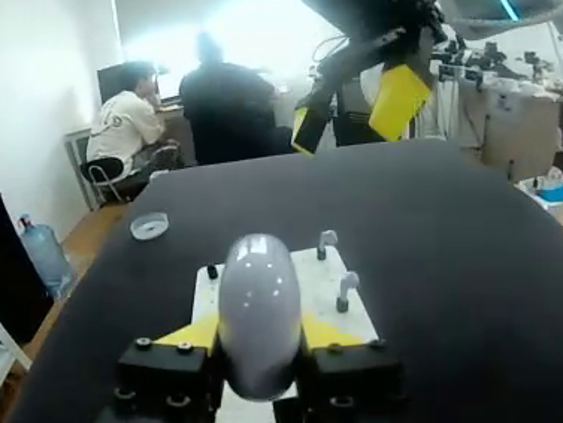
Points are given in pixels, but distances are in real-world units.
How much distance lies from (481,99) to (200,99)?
5.636 feet

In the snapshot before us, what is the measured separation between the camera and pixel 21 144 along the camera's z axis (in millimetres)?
1535

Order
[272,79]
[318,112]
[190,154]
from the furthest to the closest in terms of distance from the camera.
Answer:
[272,79] → [190,154] → [318,112]

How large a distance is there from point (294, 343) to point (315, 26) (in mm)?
2754

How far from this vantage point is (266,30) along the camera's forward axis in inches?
90.97

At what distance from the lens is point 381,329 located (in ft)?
0.816

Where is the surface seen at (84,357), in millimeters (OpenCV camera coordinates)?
(-190, 148, 241)

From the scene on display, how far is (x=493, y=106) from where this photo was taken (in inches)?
58.55

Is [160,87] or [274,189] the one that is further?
[160,87]

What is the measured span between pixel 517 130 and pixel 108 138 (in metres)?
2.254

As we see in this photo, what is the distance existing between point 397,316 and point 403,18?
242 millimetres

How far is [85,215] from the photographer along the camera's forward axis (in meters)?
2.238

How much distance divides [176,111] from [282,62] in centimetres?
104.7

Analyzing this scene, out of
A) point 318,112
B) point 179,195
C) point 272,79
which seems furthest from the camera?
point 272,79

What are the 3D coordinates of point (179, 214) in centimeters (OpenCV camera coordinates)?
(-16.5, 0.6, 49.4)

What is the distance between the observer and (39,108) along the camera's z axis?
5.520 ft

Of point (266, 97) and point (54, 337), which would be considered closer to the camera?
point (54, 337)

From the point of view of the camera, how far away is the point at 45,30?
1.603m

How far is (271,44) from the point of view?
2367 mm

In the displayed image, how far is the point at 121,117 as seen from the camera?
1.528 m

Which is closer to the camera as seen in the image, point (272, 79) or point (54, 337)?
point (54, 337)

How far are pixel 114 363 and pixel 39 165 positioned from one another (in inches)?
86.05

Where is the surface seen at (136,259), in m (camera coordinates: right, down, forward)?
(-0.194, 0.067, 0.390)
